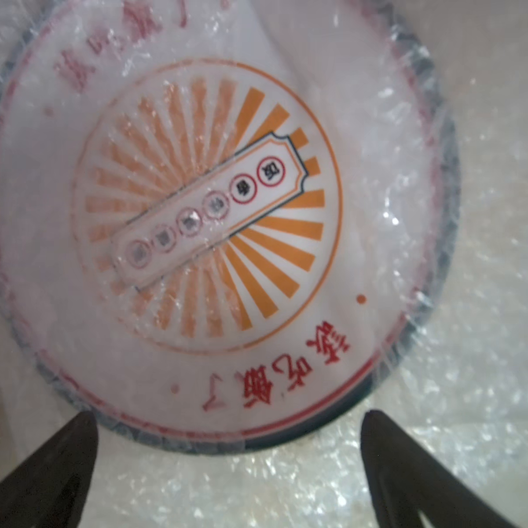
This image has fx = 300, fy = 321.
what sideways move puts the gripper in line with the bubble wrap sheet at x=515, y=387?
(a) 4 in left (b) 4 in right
(b) 4 in right
